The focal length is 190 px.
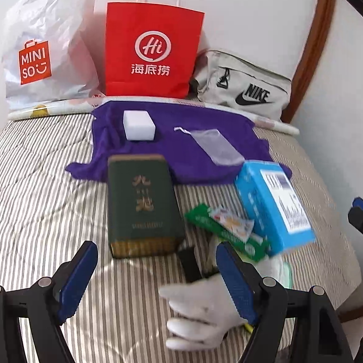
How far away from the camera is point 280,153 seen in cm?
48.0

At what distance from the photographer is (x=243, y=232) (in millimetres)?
245

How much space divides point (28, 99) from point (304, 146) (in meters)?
0.955

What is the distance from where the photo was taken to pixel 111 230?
0.171 meters

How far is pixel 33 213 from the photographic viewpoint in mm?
211

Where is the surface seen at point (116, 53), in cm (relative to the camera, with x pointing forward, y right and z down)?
(35.9, -14.5, -31.3)

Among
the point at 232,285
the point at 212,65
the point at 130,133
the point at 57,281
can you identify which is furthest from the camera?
the point at 212,65

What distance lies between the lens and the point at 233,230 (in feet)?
0.799

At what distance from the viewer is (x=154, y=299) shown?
0.617 feet

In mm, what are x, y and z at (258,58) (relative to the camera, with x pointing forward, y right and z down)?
(543, 297, -453)

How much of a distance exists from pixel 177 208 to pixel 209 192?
122 mm

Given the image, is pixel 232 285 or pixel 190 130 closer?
pixel 232 285

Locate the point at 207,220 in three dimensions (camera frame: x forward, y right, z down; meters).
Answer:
(0.257, 0.036, 0.054)

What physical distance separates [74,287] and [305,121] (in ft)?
2.875

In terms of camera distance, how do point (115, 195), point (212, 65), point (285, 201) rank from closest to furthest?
point (115, 195), point (285, 201), point (212, 65)

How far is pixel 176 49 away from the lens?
384 millimetres

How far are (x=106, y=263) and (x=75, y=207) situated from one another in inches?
3.78

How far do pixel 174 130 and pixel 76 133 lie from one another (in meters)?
0.208

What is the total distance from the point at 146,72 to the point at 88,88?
0.148 m

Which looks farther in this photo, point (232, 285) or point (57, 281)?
point (232, 285)

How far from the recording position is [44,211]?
218 mm

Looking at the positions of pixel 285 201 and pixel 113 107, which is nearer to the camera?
pixel 285 201

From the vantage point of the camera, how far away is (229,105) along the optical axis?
49.9 centimetres
